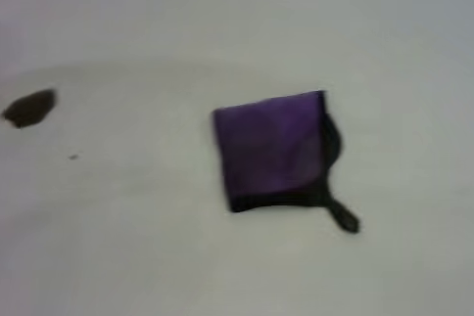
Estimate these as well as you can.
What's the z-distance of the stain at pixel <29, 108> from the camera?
It's 0.593 metres away.
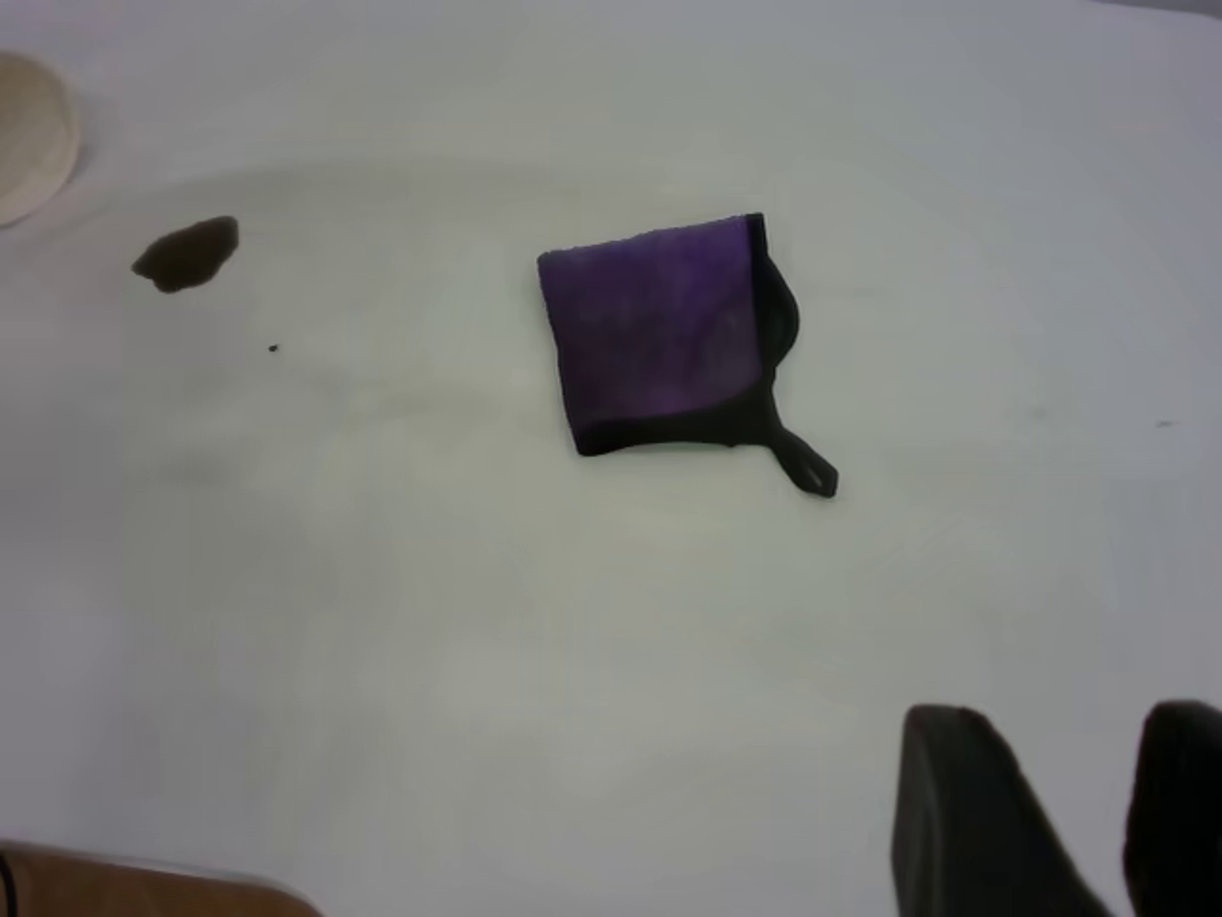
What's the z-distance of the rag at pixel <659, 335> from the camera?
It's 0.565 metres away.
